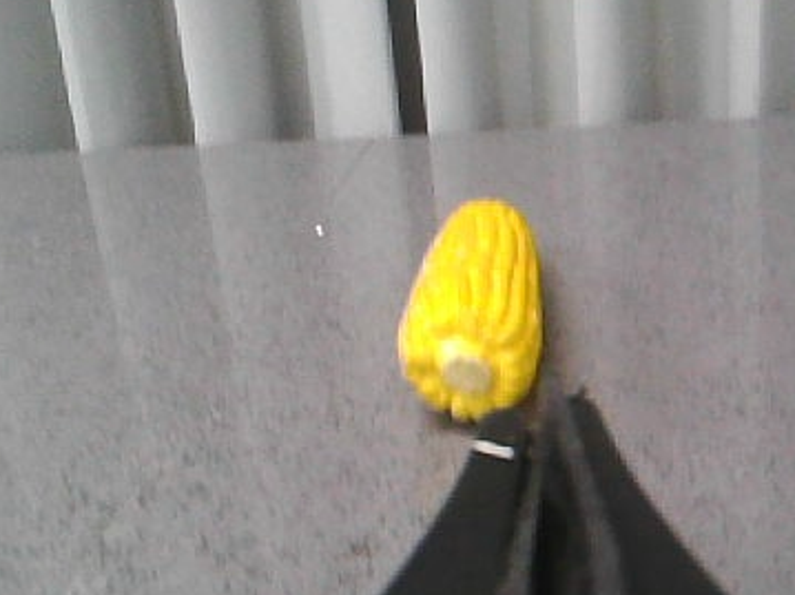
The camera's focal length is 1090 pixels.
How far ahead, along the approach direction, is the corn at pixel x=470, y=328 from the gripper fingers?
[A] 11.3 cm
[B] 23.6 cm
[B] 23.6 cm
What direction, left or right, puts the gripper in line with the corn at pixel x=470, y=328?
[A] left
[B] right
[A] left
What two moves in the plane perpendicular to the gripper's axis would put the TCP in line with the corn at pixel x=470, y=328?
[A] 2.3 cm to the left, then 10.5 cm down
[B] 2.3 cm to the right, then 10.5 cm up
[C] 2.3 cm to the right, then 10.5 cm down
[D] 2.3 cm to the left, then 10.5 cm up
[A] 2.3 cm to the left, then 10.5 cm down
